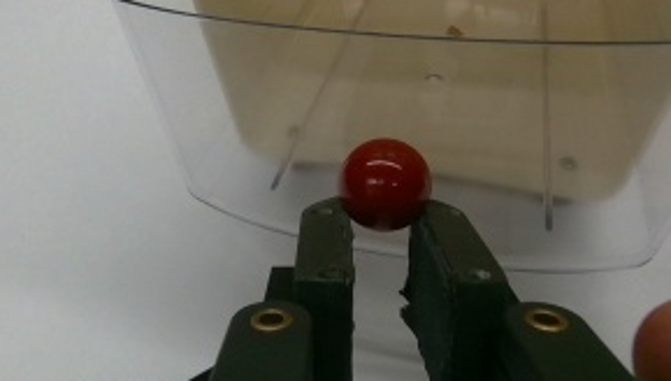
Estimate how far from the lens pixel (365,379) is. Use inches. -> 5.8 inches
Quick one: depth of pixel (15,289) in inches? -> 7.1 inches
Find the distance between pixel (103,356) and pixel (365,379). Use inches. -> 3.4 inches
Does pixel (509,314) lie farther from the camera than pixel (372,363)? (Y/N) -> N
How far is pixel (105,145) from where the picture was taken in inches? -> 8.7 inches
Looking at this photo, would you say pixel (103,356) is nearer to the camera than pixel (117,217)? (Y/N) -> Y
